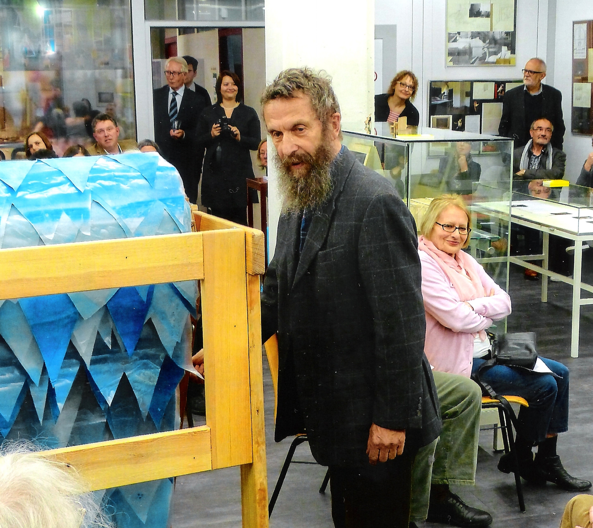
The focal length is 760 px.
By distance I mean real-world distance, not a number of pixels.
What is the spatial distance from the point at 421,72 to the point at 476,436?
5.61 m

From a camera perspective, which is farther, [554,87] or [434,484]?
[554,87]

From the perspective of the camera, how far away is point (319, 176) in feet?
5.72

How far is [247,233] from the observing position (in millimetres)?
1234

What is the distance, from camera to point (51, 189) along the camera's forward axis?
1.19 m

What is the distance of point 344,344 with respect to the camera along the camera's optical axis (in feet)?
5.76

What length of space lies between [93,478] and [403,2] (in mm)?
6970

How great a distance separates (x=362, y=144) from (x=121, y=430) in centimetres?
279

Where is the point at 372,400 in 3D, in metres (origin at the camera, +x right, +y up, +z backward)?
(0.18, -0.32, -1.79)

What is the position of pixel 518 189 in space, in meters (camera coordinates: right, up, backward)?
(1.62, 0.54, -5.57)

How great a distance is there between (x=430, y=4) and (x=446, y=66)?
2.06 ft

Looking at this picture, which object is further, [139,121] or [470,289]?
[139,121]

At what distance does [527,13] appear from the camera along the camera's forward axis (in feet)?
25.6

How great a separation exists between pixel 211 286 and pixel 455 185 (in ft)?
8.09

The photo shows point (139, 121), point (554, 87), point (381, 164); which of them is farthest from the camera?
point (554, 87)

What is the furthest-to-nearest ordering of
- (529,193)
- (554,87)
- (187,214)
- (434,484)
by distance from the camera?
1. (554,87)
2. (529,193)
3. (434,484)
4. (187,214)

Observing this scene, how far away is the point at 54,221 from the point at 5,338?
19 cm

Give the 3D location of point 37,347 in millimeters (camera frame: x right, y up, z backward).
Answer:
(-395, -127, -1159)

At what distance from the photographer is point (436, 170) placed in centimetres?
342

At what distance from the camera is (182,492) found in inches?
120

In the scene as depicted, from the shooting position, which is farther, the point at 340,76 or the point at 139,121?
the point at 139,121

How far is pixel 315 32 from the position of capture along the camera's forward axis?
13.2 ft

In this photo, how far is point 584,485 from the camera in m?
2.96
